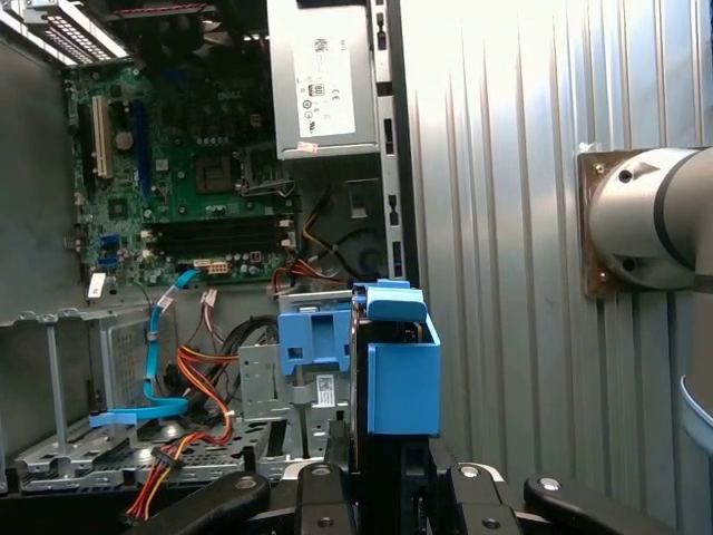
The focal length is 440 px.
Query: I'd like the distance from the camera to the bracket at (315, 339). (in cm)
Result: 33.4 centimeters
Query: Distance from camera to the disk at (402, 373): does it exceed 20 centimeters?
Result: no
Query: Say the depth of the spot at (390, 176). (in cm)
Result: 33.0 centimeters
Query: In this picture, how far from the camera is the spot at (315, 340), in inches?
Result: 13.2 inches
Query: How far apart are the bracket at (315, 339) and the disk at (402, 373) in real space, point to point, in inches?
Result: 8.8 inches
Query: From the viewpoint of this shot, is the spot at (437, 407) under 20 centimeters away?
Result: yes
